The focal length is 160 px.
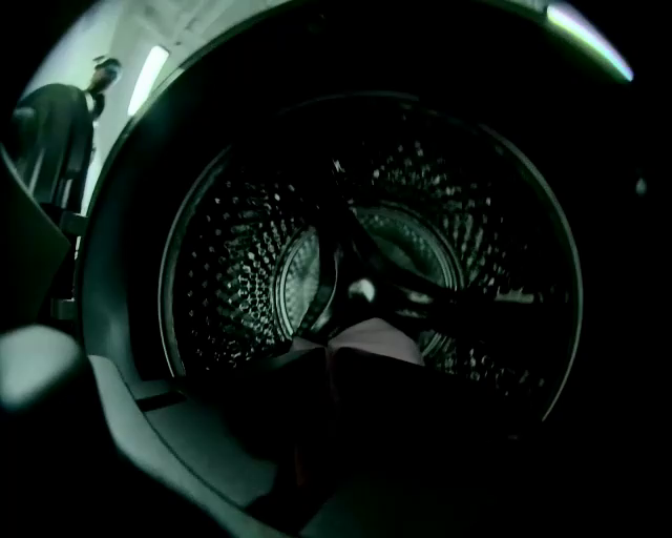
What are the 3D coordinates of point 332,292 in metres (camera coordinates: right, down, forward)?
(-0.003, 0.060, 0.412)

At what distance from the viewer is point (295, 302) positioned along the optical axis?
462 mm

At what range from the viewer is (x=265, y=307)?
41.4cm

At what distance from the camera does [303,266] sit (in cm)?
47.4

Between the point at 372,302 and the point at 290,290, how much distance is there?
24.6cm

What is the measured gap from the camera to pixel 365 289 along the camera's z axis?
445 millimetres

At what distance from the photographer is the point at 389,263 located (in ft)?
1.363

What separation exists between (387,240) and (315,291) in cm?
25.1

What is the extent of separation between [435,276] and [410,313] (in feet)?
0.390

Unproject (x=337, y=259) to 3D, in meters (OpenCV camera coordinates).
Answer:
(0.011, -0.030, 0.431)

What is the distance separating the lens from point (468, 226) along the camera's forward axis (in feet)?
0.818

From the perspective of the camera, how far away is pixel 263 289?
411 mm

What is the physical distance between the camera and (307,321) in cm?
43.9

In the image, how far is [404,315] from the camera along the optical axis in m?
0.391

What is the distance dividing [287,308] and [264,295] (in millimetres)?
86

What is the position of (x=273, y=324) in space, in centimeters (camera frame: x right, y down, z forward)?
(-17.2, 15.6, 42.5)

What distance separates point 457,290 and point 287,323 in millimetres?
477
